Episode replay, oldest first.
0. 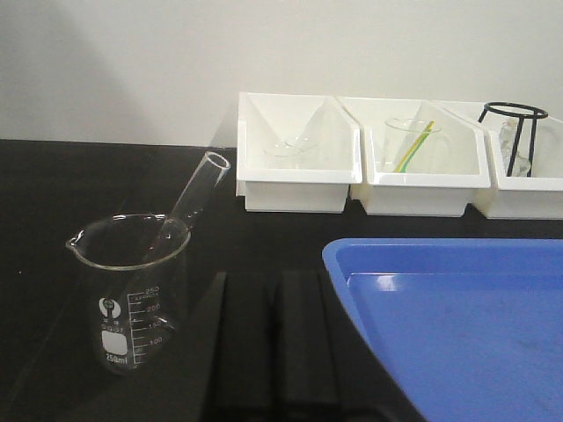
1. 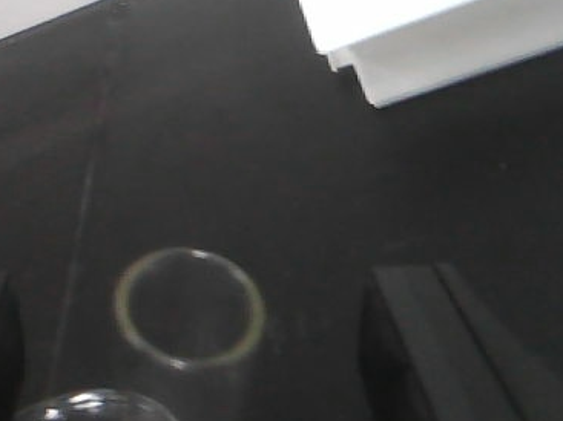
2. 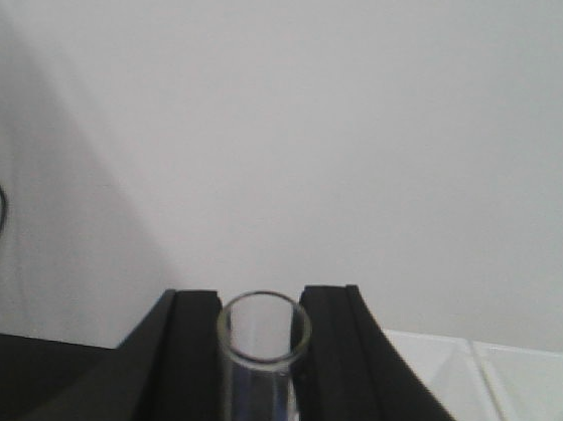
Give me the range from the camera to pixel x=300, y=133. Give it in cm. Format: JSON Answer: {"estimate_cm": 61.1}
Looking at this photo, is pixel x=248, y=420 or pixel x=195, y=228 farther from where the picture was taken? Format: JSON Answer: {"estimate": "pixel x=195, y=228"}
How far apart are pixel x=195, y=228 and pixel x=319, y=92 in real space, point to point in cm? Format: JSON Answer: {"estimate_cm": 24.2}
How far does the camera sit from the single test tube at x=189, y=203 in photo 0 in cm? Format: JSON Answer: {"estimate_cm": 29.9}
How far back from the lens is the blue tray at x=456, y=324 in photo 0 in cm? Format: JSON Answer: {"estimate_cm": 38.4}
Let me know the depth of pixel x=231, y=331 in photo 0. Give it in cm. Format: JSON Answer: {"estimate_cm": 8.6}
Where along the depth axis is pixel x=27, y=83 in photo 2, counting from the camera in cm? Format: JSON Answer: {"estimate_cm": 63.6}
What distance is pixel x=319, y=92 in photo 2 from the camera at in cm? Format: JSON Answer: {"estimate_cm": 59.5}
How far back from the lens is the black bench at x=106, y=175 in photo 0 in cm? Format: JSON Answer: {"estimate_cm": 64.8}
